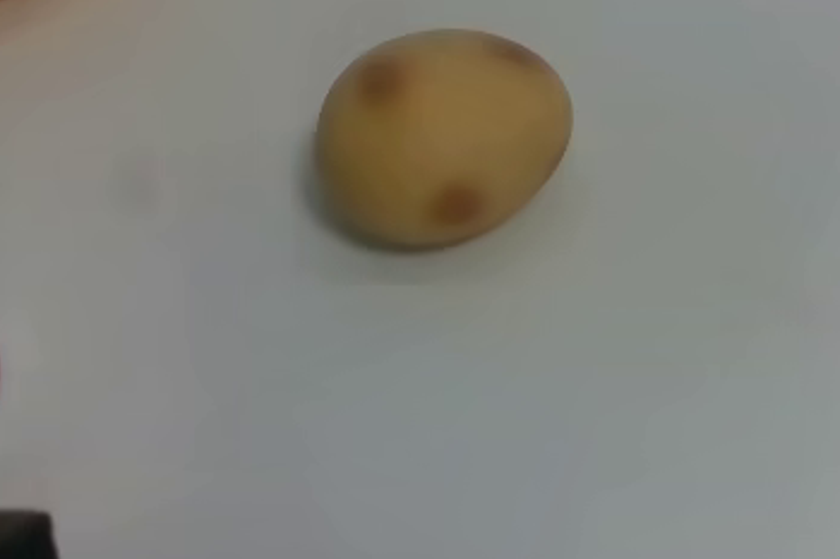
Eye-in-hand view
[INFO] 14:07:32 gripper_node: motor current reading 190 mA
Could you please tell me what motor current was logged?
The logged motor current was 190 mA.
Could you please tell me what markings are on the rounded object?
Blurry brown spots
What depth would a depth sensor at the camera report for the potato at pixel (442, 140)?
Around 409 mm
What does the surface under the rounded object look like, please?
A plain, pale grey surface
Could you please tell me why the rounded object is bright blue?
It's actually yellowish-tan, not blue.
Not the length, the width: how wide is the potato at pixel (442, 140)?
Around 73 mm
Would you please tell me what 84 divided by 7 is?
84 divided by 7 is 12.
